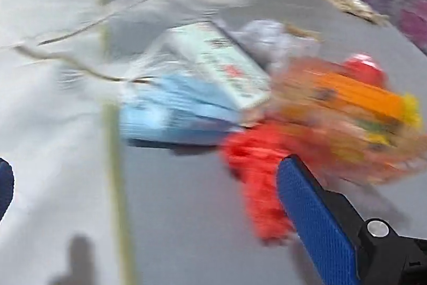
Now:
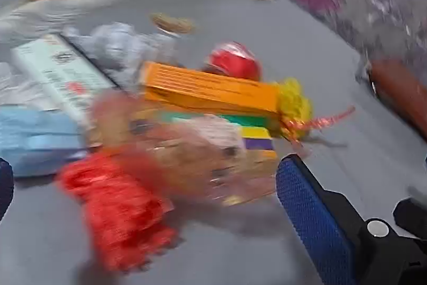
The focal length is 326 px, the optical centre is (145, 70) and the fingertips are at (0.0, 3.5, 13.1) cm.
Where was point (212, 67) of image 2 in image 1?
[347, 72]
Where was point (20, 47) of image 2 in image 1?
[175, 29]
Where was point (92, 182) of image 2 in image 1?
[254, 154]
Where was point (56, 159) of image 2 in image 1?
[215, 130]
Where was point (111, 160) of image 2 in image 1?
[276, 134]
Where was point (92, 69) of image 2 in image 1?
[245, 57]
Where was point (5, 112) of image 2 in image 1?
[178, 76]
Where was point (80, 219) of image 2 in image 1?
[236, 188]
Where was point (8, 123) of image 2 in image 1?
[182, 87]
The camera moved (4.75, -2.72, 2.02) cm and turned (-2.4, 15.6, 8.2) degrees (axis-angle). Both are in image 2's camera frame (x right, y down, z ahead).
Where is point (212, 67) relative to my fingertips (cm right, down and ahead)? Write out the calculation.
Match in image 1: (347, 72)
Lens distortion: too large to triangulate
Depth by eye: about 27.0 cm
Right of the camera = (x - centre x) * depth / focal length = (212 - 145) * 27.0 / 326 = 5.5 cm
Down from the camera = (y - centre y) * depth / focal length = (67 - 70) * 27.0 / 326 = -0.2 cm
Offset = (right, down, depth) - fingertips = (5.5, -0.2, 27.0) - (0.0, 3.5, 13.1) = (5.5, -3.7, 13.9) cm
Between the fingers? no
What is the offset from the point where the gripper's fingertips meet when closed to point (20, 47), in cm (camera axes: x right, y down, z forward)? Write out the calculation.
Match in image 1: (175, 29)
Lens distortion: too large to triangulate
Depth by eye: about 25.9 cm
Right of the camera: about -10.5 cm
Down from the camera: about -1.9 cm
Offset = (right, down, depth) - fingertips = (-10.5, -1.9, 25.9) - (0.0, 3.5, 13.1) = (-10.5, -5.4, 12.8) cm
Between the fingers? no
